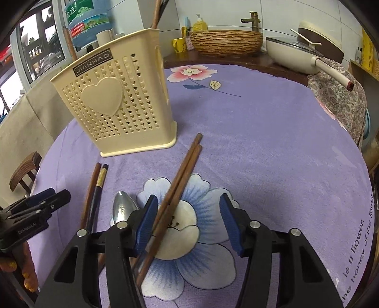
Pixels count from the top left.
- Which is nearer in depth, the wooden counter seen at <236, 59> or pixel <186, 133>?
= pixel <186, 133>
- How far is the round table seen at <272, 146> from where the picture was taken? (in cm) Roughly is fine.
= 17
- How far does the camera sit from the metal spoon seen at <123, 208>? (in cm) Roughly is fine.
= 13
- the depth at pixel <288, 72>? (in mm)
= 396
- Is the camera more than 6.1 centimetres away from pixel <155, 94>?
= Yes.
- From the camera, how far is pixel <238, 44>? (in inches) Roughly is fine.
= 18
